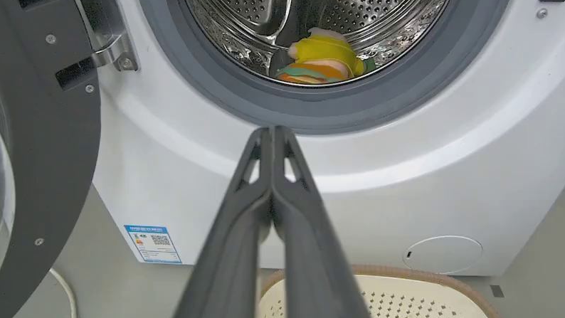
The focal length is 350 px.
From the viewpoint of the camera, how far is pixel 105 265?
0.662m

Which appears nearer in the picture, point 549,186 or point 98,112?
point 98,112

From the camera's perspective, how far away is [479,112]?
37.0 centimetres

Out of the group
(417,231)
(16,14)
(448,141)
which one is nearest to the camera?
(16,14)

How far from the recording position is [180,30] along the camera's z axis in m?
0.337

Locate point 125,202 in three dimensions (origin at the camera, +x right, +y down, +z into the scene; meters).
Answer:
(-0.226, 0.062, 0.505)

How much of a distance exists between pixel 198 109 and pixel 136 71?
7.8cm

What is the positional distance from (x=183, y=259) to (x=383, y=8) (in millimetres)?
592

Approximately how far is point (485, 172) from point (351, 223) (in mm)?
181

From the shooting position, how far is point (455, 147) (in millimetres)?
399

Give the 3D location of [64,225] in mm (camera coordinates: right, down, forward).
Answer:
(-220, 67, 355)

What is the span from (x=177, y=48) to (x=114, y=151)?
171 mm

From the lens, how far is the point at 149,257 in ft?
2.001

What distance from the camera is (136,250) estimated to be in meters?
0.602

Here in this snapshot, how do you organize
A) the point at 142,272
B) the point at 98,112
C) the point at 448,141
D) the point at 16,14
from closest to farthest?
1. the point at 16,14
2. the point at 98,112
3. the point at 448,141
4. the point at 142,272

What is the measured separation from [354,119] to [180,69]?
0.199m

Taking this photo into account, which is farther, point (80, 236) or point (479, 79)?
point (80, 236)

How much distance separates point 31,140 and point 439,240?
0.506 metres

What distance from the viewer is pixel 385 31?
0.669 meters

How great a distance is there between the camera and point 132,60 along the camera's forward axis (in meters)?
0.354

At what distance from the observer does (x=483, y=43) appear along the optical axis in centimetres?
32.0

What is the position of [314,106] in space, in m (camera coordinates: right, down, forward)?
(0.038, -0.064, 0.422)
